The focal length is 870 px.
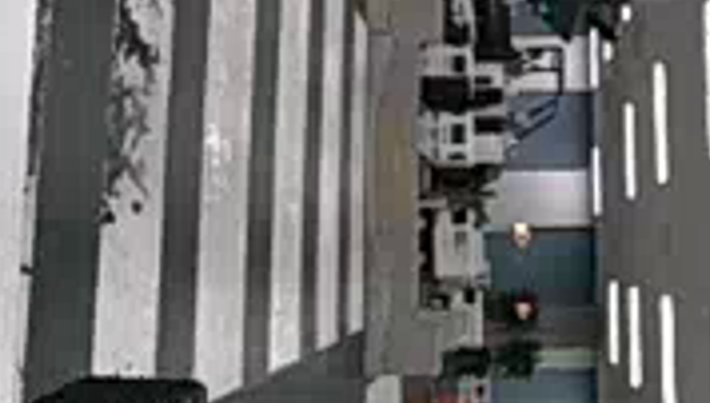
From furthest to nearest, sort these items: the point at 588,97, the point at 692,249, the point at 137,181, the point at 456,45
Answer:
the point at 588,97 → the point at 456,45 → the point at 692,249 → the point at 137,181

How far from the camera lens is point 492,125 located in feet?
32.946

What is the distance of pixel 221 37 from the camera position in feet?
11.171

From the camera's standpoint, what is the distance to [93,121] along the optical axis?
245.1cm

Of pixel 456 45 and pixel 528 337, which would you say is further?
pixel 528 337

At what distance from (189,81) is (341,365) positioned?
301.9cm

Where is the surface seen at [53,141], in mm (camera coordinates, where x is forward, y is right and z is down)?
(2264, -710, -152)

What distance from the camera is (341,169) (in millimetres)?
5646

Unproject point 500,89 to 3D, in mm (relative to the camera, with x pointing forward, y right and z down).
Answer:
(9759, 1672, -1275)

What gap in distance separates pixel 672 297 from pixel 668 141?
1.524 m

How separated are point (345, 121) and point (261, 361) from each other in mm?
2128

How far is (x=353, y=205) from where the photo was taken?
6.071 meters

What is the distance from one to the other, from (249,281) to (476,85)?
21.369 ft

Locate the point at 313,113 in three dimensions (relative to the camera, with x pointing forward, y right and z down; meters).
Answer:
(4.884, -0.211, -0.488)

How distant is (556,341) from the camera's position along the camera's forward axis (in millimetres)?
13064

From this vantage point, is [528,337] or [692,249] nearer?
[692,249]

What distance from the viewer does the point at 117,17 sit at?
101.02 inches

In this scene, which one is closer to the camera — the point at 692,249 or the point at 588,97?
the point at 692,249

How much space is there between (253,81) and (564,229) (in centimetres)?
985.0

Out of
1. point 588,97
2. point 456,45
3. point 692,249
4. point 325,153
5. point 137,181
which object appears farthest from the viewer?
point 588,97

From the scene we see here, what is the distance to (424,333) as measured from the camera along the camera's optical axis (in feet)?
21.950

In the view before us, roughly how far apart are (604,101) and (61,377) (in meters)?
11.026

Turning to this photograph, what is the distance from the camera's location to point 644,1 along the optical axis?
9.062m
